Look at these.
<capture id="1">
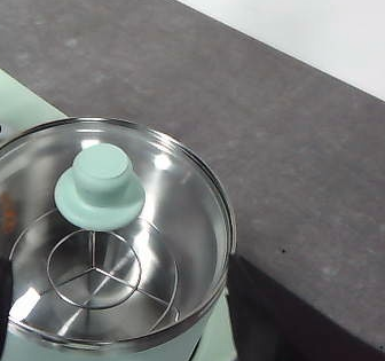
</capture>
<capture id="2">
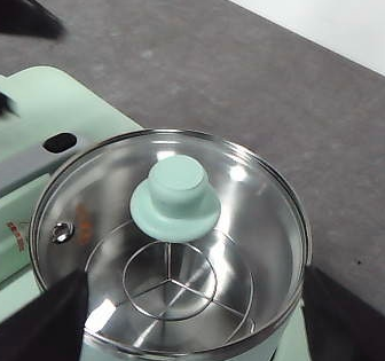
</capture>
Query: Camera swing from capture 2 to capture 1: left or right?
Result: Right
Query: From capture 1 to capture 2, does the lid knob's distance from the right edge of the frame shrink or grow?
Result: Shrink
